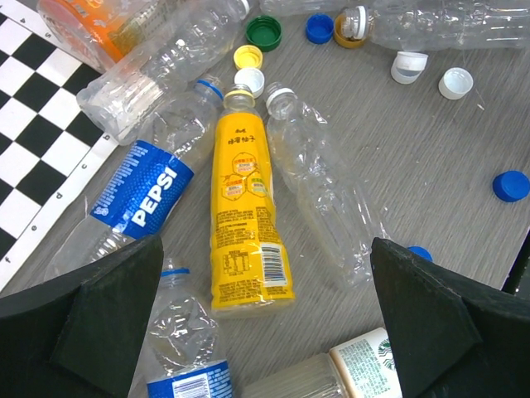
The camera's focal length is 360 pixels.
Query: Rotating the picture 90 degrees counterclockwise, which would sit farther right, the white cap located at (455, 86) or the bottle located at (336, 206)?
Result: the bottle
Query: If the robot clears objects from right to left in the image, which does it pick first, the white cap located at (455, 86) or the bottle located at (336, 206)?
Result: the white cap
Query: The gripper is over the white cap located at (455, 86) and must go to the bottle located at (336, 206). Which way across the image should it move, right or left?
Result: left
Query: Turning the photo 90 degrees so its left edge becomes the bottom, would the blue cap located at (512, 182) be below or above the gripper?
Result: above
